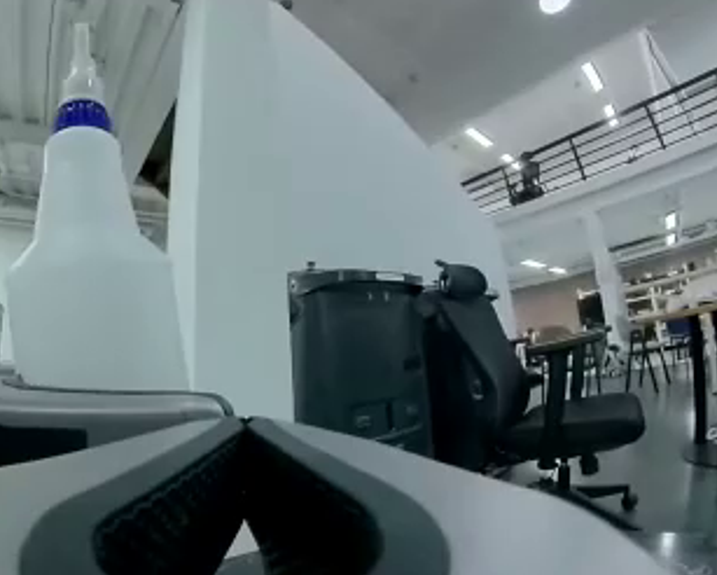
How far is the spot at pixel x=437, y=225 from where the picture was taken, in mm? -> 2842
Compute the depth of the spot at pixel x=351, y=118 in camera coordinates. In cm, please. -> 233
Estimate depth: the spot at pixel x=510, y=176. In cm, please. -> 537
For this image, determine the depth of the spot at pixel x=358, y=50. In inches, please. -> 184
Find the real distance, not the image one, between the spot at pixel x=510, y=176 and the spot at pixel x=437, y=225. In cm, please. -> 329
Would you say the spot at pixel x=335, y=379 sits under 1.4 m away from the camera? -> yes
